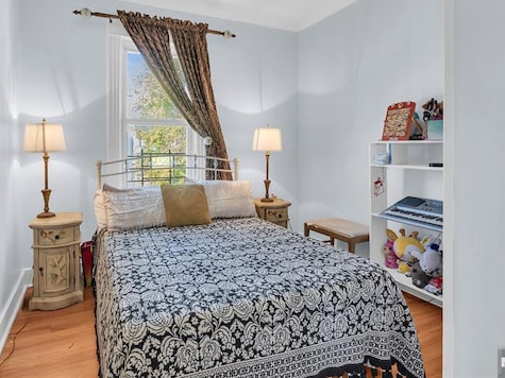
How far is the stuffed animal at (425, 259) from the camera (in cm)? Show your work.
Opposite edges: (426, 246), (440, 275)
Physical size ≈ 22.8 cm
Apparent size = √((440 - 426)² + (275 - 246)²) = 32 px
Focal length ≈ 330 px
Depth = focal length · physical size / apparent size = 330 · 22.8 / 32 = 235.1 cm
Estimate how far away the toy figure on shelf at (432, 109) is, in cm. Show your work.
Opposite edges: (432, 98), (432, 120)
Physical size ≈ 16.8 cm
Apparent size = 120 - 98 = 22 px
Depth = focal length · physical size / apparent size = 330 · 16.8 / 22 = 252.0 cm
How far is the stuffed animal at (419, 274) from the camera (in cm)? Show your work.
Opposite edges: (410, 264), (426, 285)
Physical size ≈ 19.6 cm
Apparent size = √((426 - 410)² + (285 - 264)²) = 26 px
Depth = focal length · physical size / apparent size = 330 · 19.6 / 26 = 248.8 cm
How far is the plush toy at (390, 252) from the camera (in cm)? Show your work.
Opposite edges: (388, 238), (392, 269)
Physical size ≈ 25.9 cm
Apparent size = √((392 - 388)² + (269 - 238)²) = 31 px
Depth = focal length · physical size / apparent size = 330 · 25.9 / 31 = 275.7 cm
